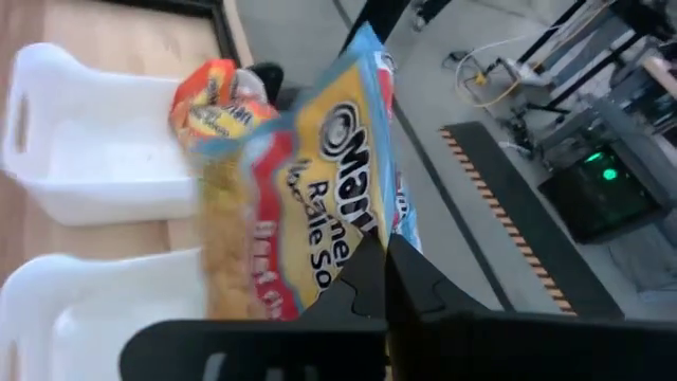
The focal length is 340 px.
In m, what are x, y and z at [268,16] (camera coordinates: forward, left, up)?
(2.028, 0.446, 1.051)

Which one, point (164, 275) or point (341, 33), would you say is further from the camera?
point (341, 33)

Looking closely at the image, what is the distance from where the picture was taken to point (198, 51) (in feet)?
1.51

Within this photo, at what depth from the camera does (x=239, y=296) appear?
0.14 metres

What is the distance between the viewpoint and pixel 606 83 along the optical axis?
2.54m

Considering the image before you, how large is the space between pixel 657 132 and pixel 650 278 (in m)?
0.92

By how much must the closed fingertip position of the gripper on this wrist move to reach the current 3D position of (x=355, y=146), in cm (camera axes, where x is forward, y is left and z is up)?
(1.0, 0.6, 3.5)

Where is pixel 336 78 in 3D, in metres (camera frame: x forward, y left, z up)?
(0.133, 0.002, 0.044)

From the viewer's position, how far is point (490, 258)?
1.75m

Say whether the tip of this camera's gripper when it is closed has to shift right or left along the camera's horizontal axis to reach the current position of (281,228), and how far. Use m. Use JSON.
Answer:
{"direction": "left", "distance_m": 0.034}

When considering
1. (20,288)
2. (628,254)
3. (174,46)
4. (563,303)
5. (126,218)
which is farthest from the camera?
(628,254)

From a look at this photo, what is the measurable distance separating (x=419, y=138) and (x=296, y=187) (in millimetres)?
2004

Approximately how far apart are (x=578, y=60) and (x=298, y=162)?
3.44m

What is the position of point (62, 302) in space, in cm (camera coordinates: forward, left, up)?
(24.4, 20.2, -7.9)

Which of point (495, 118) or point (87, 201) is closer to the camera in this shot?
point (87, 201)

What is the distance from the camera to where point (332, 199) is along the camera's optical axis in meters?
0.12

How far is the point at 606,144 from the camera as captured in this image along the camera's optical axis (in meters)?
2.04

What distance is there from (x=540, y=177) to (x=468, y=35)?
162.6 cm

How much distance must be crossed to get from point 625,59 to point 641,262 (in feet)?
4.73

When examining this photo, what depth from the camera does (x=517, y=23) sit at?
3801mm

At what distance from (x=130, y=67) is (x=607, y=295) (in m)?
2.50

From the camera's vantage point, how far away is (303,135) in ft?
0.46

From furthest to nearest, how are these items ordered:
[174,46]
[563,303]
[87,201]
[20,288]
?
[563,303] → [174,46] → [87,201] → [20,288]

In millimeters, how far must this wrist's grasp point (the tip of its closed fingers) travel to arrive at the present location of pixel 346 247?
10

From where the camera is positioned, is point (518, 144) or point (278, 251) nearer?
point (278, 251)

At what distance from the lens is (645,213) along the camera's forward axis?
1.90 meters

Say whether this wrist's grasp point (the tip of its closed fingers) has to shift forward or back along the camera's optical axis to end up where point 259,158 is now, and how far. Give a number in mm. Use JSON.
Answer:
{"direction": "forward", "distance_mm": 39}
